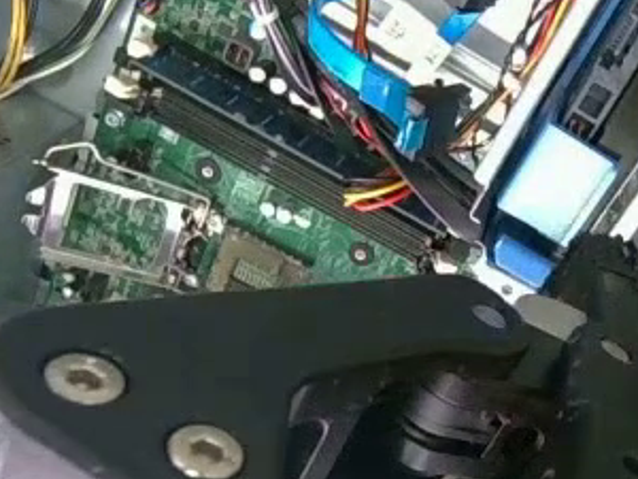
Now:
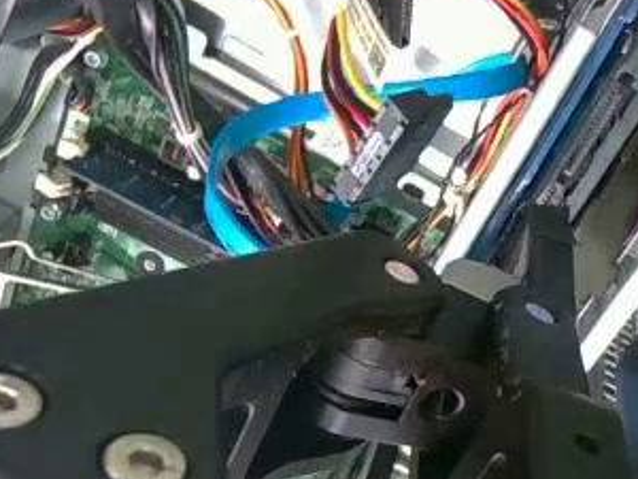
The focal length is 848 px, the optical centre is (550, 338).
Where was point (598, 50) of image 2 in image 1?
out of view
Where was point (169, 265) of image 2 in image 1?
[227, 176]
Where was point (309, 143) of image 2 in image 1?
[372, 32]
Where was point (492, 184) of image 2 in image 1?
[571, 21]
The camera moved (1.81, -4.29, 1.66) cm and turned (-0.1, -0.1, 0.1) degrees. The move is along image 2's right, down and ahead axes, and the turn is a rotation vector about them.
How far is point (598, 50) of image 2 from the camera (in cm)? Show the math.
In image 1: out of view, so can't triangulate
Depth ≈ 17.2 cm
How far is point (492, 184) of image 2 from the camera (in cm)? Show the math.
In image 1: (571, 21)
Lens distortion: small
Corrected for the turn = (571, 21) rotated by (0.1, 0.1, -0.1) degrees = (572, 19)
Disparity in y = 19 - 184 = -165 px
Pixels from centre = 19 - 338 = -319 px
Depth = (focal length · move down - pixels from centre · move ahead) / disparity = (848 · (-4.29) - (-319) · 1.66) / (-165) = (-3637.92 - (-529.54)) / (-165) = -3108.38 / (-165) = 18.8 cm
